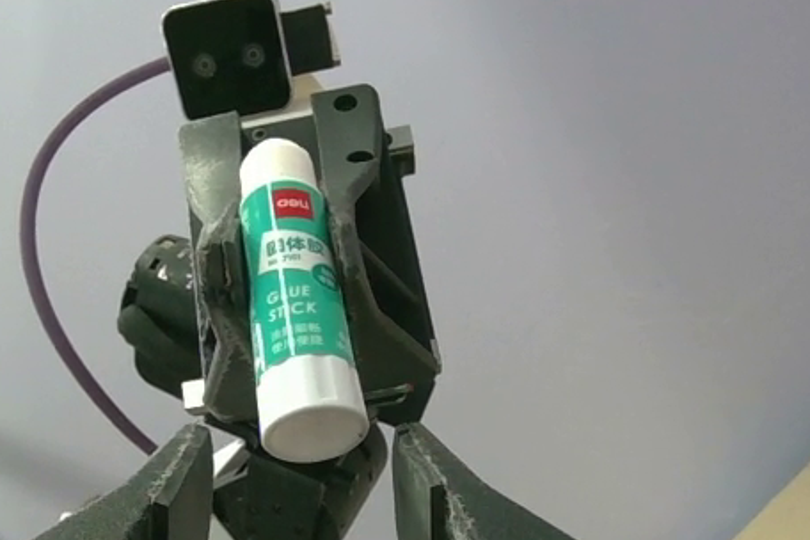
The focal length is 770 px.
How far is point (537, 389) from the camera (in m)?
0.74
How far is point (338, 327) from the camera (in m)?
0.15
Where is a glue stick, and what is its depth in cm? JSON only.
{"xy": [309, 395], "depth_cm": 13.5}
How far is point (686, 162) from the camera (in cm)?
69.5
